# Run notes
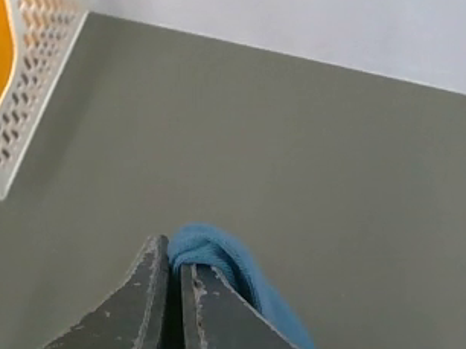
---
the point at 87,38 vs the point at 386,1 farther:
point at 87,38
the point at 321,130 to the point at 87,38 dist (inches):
11.5
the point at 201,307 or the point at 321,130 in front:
point at 201,307
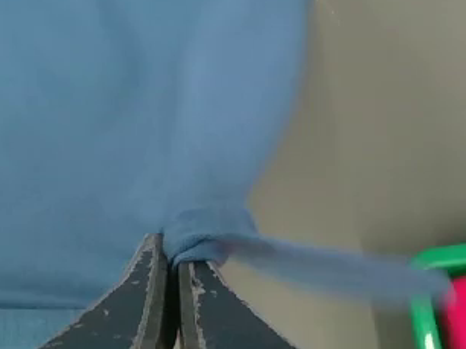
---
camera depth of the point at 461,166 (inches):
16.6
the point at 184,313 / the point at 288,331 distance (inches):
12.5
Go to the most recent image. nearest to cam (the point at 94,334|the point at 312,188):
point at 94,334
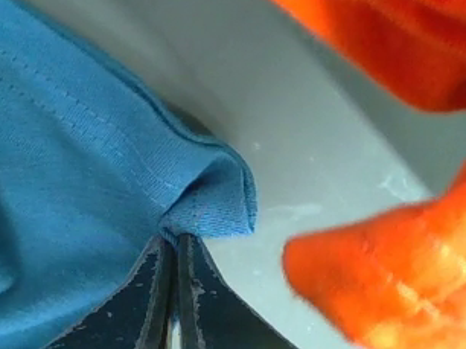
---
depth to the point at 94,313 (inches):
3.7
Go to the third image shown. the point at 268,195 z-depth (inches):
6.1
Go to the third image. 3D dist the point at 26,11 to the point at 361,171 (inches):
3.6
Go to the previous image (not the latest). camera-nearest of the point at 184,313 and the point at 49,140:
point at 184,313
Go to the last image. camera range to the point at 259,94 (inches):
5.7
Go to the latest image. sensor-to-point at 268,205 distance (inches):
6.1
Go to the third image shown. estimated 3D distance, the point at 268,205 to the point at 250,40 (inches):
1.7
